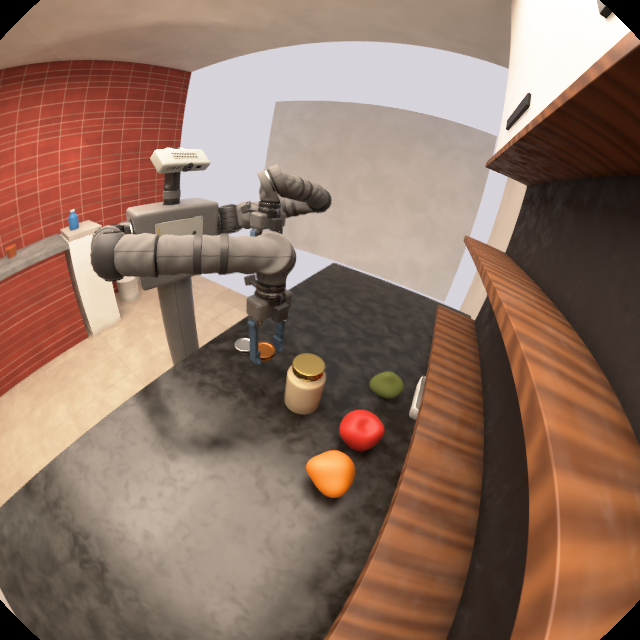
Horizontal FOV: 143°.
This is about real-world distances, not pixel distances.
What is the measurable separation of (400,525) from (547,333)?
0.366 meters

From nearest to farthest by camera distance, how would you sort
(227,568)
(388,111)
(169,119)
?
(227,568) < (169,119) < (388,111)

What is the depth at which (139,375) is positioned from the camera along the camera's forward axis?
1.598 m

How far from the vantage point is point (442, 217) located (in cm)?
318.9

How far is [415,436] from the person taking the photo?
47.5 centimetres

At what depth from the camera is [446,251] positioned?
3.377 meters

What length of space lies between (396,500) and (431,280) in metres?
3.798

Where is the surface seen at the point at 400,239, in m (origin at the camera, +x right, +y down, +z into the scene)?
(1.221, -1.221, 3.628)

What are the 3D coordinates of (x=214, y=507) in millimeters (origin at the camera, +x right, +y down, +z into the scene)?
(-191, 339, 348)

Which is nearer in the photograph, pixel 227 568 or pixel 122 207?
pixel 227 568

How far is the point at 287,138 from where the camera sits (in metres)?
3.608

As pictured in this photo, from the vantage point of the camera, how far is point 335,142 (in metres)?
3.339

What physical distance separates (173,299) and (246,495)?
2.523 ft

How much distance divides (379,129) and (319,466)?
408.9 centimetres

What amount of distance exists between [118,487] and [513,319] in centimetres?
70.5

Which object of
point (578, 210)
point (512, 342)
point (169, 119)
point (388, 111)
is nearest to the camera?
point (512, 342)

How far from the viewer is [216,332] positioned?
7.252 ft

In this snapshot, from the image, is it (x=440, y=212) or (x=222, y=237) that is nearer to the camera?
(x=222, y=237)

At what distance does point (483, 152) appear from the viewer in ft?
8.113

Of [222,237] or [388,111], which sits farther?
[388,111]

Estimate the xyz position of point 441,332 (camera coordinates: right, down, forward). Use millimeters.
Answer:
(438, 45, 852)

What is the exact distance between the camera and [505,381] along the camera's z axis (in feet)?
1.634

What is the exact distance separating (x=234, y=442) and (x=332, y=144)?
4.200 m
